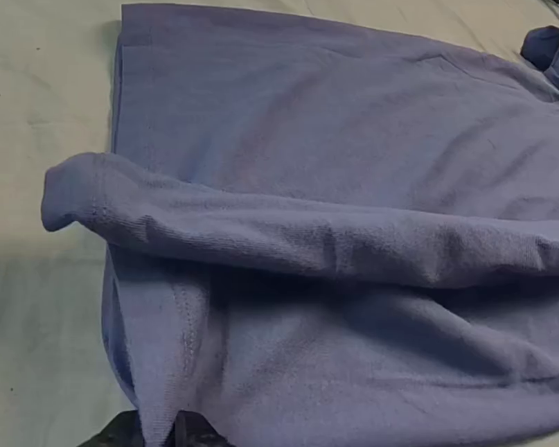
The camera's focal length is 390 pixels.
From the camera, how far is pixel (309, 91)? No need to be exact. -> 10 in
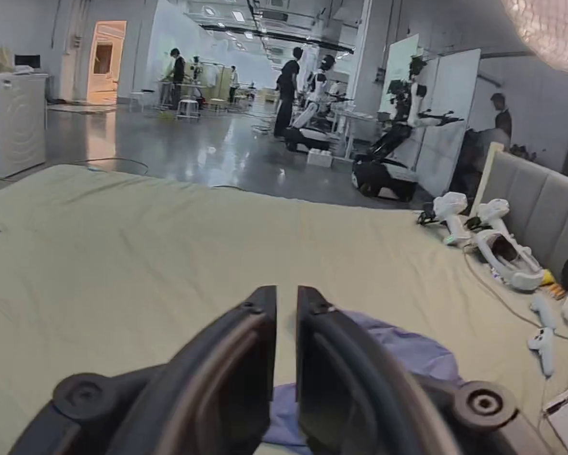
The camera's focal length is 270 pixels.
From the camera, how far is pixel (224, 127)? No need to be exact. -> 190 in
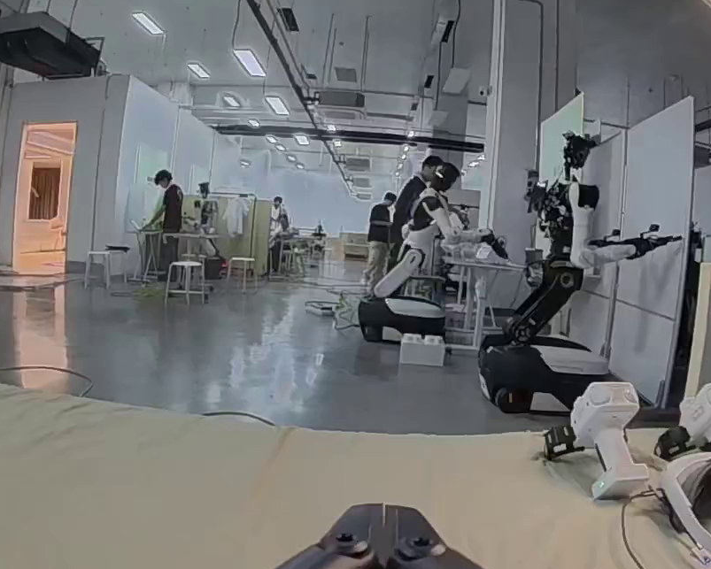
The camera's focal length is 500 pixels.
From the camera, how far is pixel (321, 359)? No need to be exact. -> 139 in
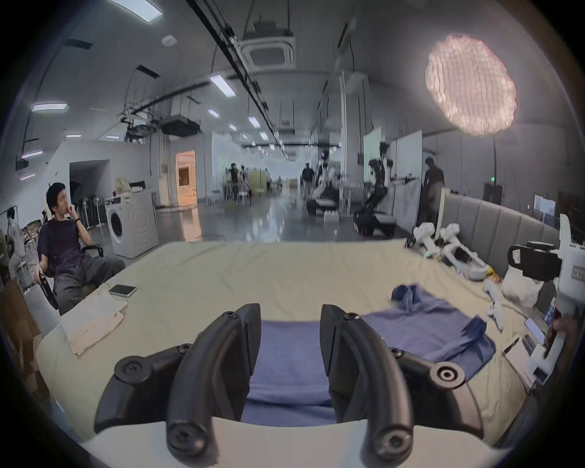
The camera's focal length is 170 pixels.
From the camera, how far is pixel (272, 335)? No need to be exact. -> 15 in
